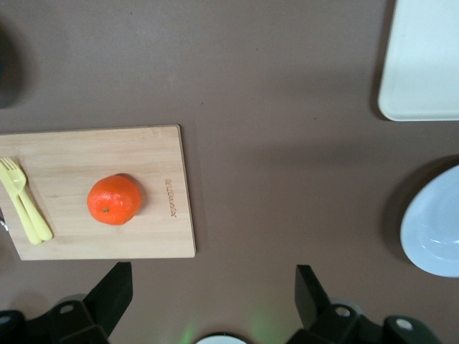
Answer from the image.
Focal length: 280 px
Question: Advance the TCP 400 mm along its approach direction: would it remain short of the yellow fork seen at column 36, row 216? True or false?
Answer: False.

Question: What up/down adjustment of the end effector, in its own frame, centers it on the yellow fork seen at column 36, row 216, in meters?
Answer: It's 0.034 m down in the gripper's frame.

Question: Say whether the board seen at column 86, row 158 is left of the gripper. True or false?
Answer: True.

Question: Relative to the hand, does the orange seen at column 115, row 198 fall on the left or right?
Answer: Hmm, left.

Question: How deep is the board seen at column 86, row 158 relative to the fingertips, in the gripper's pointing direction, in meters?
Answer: Still 0.275 m.

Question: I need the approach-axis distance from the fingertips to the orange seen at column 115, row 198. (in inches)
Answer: That'd be 9.3 in.

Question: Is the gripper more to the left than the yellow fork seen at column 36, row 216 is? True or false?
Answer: False.

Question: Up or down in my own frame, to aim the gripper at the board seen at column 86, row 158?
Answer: Shift up.

